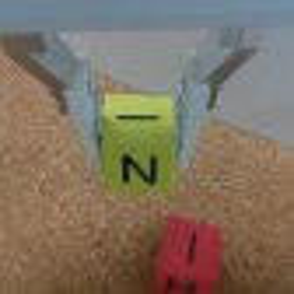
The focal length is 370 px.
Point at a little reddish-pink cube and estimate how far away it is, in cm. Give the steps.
Position in the image: (190, 260)
Edges: (163, 253), (218, 267)
Size in pixels = sqrt((218 - 163)^2 + (267 - 253)^2) = 57 px
Real size: about 3.1 cm
Distance = focal length * real size / size in pixels = 370 * 3.1 / 57 = 20.1 cm
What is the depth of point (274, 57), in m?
0.383
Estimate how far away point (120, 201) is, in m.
0.264
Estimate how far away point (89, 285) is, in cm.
22.3
